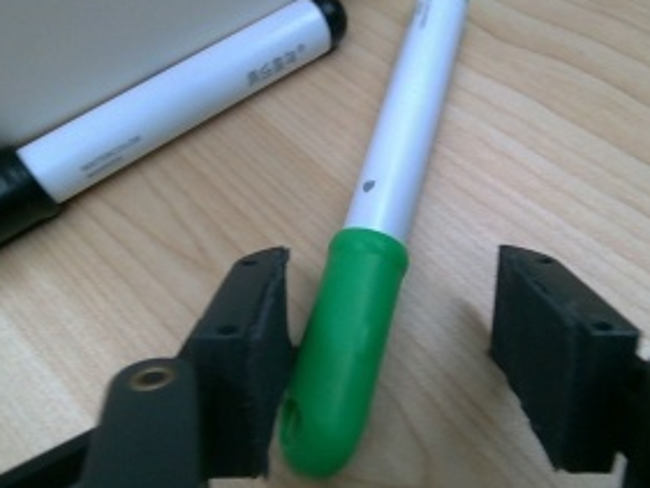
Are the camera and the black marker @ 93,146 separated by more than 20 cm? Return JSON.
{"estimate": false}
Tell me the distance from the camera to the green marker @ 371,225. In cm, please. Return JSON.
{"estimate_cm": 10.7}
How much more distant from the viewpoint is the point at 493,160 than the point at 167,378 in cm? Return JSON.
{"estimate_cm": 6.3}
